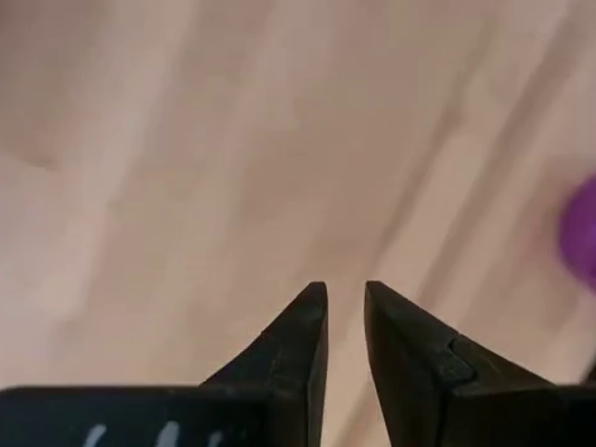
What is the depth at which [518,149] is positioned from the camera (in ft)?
1.014

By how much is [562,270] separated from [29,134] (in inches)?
16.45

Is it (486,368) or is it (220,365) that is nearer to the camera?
(486,368)

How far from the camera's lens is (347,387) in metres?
0.339

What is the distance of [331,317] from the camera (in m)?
0.324

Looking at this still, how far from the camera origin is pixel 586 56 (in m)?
0.298

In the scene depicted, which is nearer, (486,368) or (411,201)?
(486,368)

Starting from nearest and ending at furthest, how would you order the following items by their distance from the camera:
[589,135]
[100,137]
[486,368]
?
1. [486,368]
2. [100,137]
3. [589,135]

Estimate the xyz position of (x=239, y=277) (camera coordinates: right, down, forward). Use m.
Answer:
(-0.044, 0.041, 0.310)

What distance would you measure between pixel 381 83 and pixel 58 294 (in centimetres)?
27.9

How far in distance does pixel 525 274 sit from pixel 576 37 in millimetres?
185

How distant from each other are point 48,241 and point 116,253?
0.153ft

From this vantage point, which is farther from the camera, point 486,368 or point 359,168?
point 359,168

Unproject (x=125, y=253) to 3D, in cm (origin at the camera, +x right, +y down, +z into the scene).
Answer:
(-12.5, 2.2, 29.9)

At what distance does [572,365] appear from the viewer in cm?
35.6

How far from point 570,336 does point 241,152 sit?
323mm

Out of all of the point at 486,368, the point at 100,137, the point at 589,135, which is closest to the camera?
the point at 486,368

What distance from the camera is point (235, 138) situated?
28.9cm

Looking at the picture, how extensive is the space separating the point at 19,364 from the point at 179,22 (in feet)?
0.902

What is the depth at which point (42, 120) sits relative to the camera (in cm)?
27.5

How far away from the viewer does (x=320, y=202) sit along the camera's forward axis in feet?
0.997

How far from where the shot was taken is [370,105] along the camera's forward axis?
11.52 inches

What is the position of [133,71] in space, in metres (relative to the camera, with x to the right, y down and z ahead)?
(-0.109, -0.101, 0.274)
